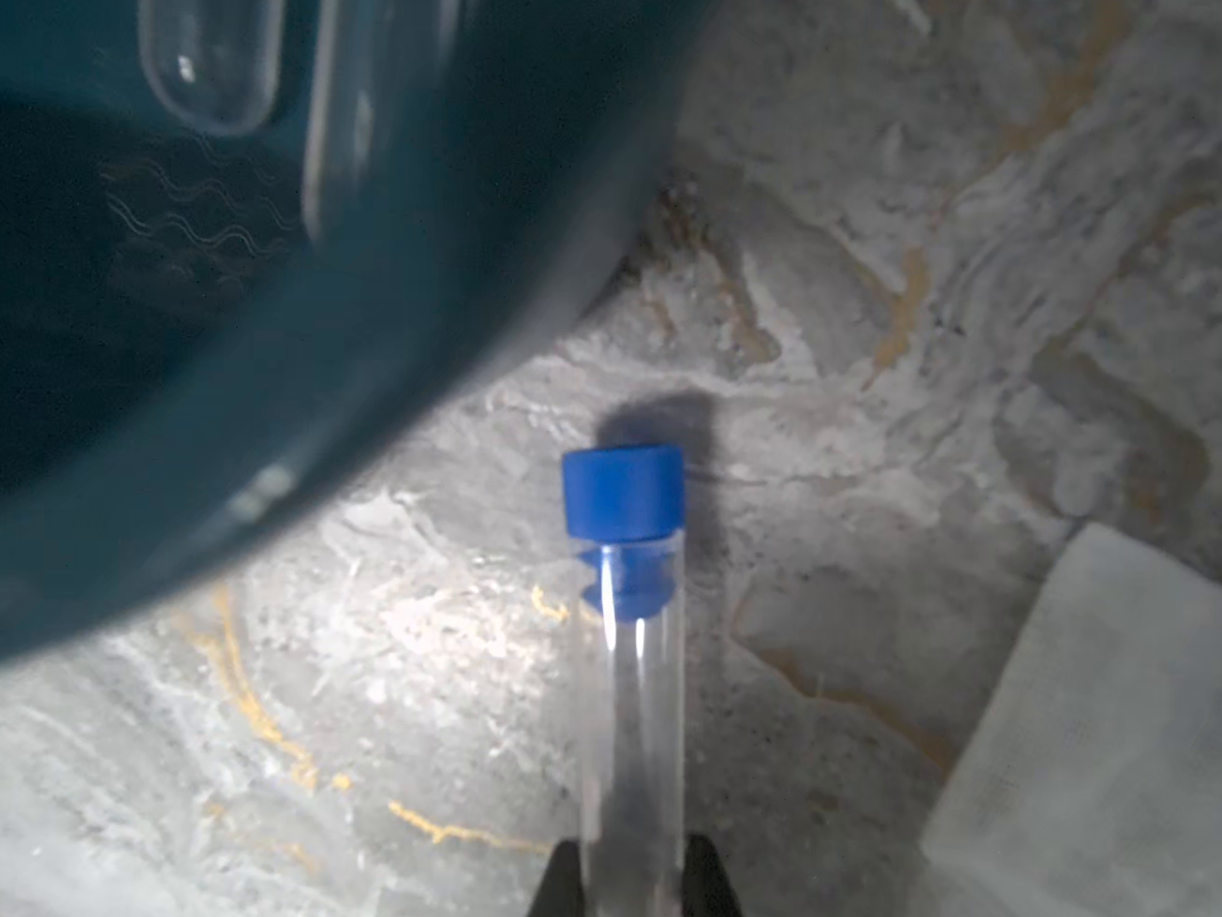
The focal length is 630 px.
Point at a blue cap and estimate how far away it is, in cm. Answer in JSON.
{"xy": [626, 482], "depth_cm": 7.6}
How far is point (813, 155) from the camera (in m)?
0.08
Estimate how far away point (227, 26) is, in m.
0.08
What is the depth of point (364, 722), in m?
0.10
